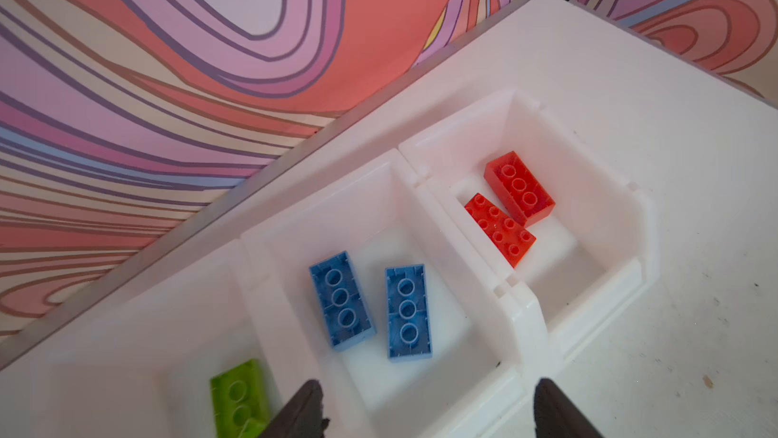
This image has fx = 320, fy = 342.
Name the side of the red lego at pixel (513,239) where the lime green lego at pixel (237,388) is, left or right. left
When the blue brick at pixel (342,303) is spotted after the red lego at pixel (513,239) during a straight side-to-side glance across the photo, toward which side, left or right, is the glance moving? left
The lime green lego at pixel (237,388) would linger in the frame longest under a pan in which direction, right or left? left
